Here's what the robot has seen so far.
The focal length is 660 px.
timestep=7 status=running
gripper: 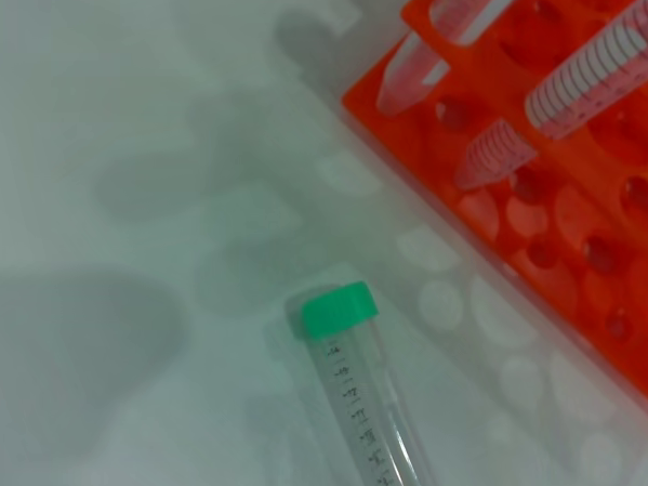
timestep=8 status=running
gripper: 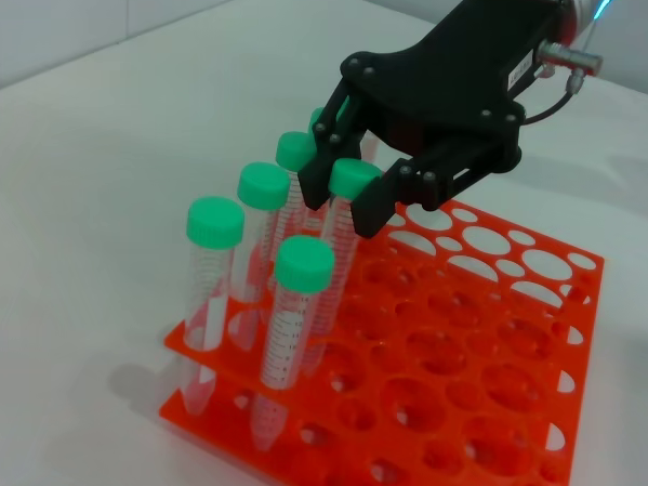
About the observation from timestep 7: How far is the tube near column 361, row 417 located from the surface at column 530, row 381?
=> approx 0.062 m
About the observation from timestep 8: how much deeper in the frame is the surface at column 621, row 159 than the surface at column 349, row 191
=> My estimate is 0.381 m.
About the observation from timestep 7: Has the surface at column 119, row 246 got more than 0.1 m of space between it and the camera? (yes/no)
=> Yes.
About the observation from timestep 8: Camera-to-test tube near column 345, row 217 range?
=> Roughly 0.287 m.
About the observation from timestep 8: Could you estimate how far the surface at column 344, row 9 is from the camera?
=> About 0.861 m from the camera.
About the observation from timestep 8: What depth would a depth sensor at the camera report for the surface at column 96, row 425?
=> About 0.298 m from the camera.
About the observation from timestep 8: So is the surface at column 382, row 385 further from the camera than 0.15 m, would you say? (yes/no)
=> Yes.
